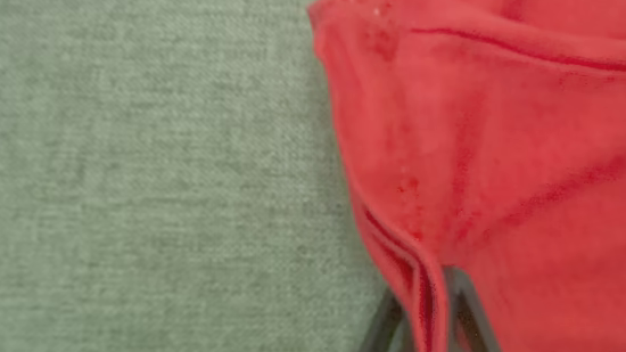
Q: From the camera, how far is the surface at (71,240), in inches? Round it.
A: Looking through the camera, the surface at (71,240) is about 4 in away.
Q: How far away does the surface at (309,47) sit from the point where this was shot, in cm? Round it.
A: Looking through the camera, the surface at (309,47) is about 12 cm away.
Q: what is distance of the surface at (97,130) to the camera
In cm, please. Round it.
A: The estimated depth of the surface at (97,130) from the camera is 11 cm.
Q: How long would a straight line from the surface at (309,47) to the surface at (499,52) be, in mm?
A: The Euclidean distance from the surface at (309,47) to the surface at (499,52) measures 40 mm.
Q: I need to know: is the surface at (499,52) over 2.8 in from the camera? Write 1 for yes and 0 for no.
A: 1
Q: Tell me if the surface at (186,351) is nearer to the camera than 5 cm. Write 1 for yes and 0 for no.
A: 0
